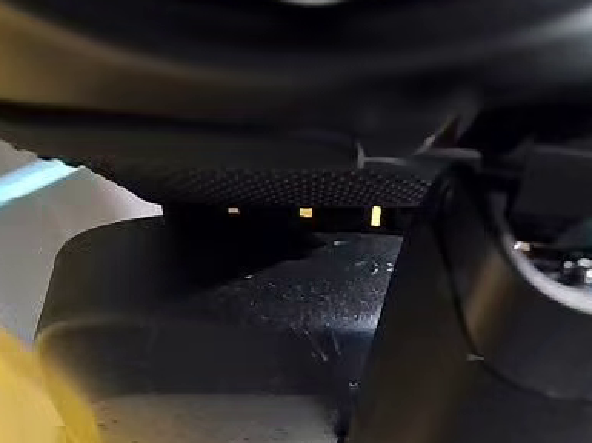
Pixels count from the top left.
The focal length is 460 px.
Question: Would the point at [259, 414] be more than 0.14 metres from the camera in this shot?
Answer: no

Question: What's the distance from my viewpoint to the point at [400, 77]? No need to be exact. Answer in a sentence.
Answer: The z-distance from the camera to the point at [400, 77] is 5 centimetres.

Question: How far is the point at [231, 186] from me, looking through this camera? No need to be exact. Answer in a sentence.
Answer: Seen from the camera, the point at [231, 186] lies at a depth of 8 centimetres.

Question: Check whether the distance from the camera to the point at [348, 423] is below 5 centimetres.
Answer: no

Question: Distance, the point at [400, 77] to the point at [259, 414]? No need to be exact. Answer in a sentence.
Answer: Taking depth into account, the point at [400, 77] and the point at [259, 414] are 8 centimetres apart.

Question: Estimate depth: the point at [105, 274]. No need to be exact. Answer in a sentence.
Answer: From the viewpoint of this photo, the point at [105, 274] is 10 centimetres away.

